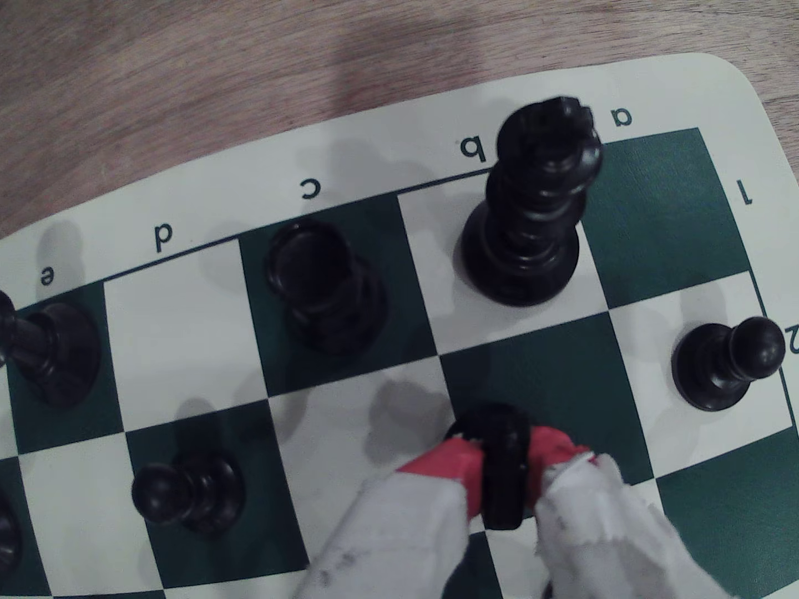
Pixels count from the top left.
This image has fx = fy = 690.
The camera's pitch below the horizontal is 76 degrees.
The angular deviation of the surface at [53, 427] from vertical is 90 degrees.
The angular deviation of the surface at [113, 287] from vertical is 90 degrees.
